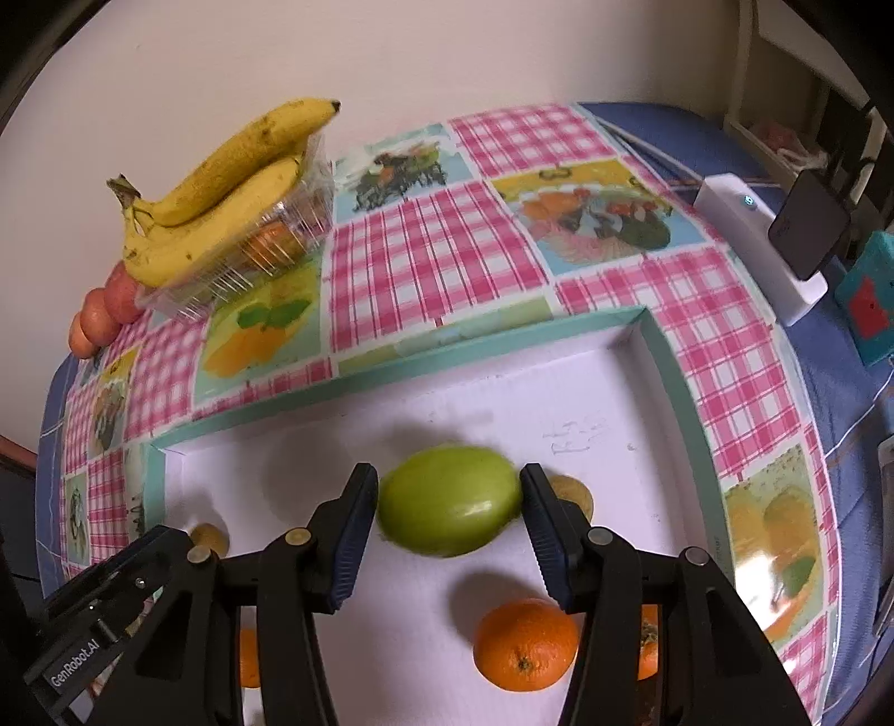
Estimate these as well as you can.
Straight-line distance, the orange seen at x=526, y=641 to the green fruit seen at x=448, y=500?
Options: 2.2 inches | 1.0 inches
2.2 inches
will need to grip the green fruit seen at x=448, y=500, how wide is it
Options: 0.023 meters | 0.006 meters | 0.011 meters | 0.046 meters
0.046 meters
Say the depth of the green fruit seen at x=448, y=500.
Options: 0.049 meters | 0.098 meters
0.098 meters
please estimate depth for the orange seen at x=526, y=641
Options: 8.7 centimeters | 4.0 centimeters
8.7 centimeters
